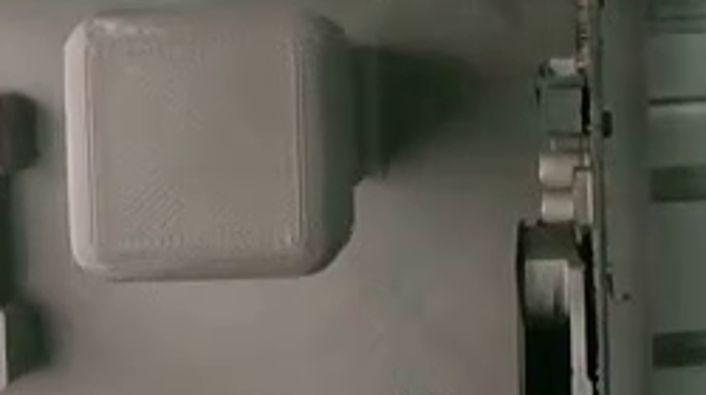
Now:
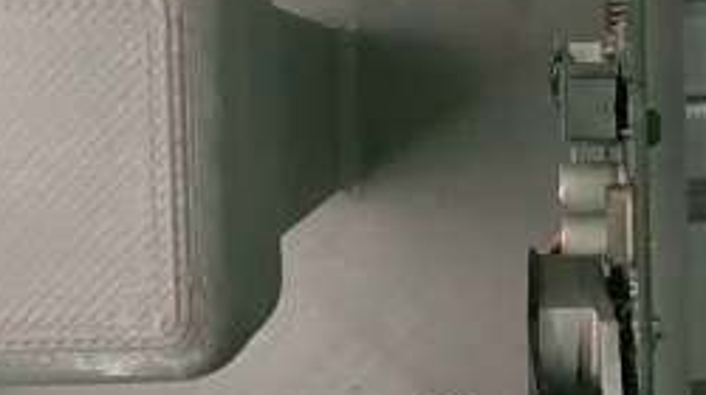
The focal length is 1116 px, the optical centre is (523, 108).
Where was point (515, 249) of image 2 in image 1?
[506, 219]
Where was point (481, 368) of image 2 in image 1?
[481, 321]
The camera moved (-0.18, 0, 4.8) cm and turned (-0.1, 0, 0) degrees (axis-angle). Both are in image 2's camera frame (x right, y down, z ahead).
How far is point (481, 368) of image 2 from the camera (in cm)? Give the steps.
In image 1: (481, 321)
Lens distortion: small
With the camera's turn undone = (481, 321) rotated by (0.1, 0, 0) degrees = (481, 319)
Parallax in y = 319 - 368 = -49 px
Pixels from centre = 319 - 108 = 211 px
Depth = (focal length * move down - pixels from centre * move ahead) / parallax = (1116 * 0 - 211 * 4.8) / (-49) = (0 - 1012.8) / (-49) = -1012.8 / (-49) = 20.7 cm
